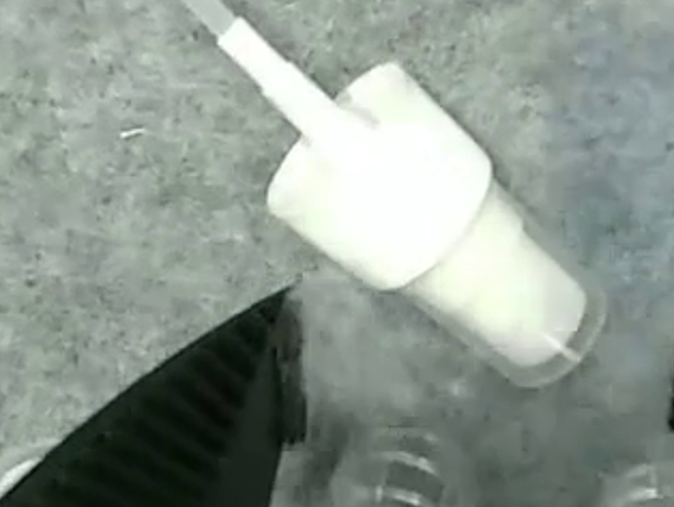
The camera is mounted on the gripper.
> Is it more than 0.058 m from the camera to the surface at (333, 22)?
Yes
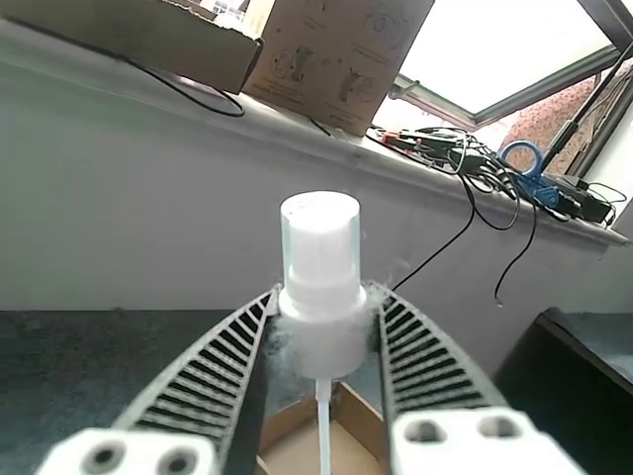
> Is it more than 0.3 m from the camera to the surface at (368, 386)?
Yes
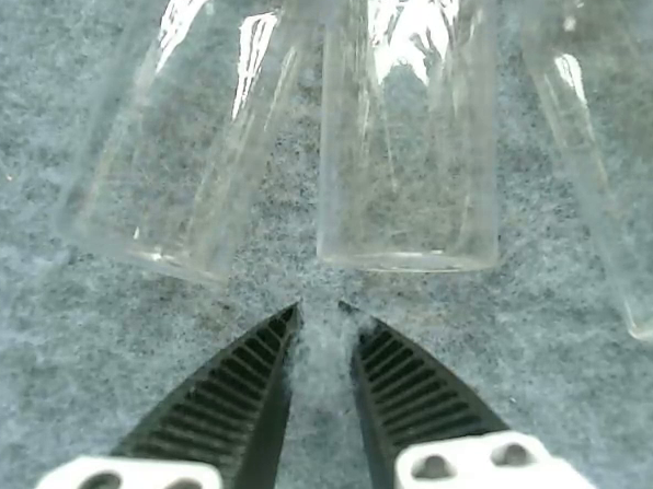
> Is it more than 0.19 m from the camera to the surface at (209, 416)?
No
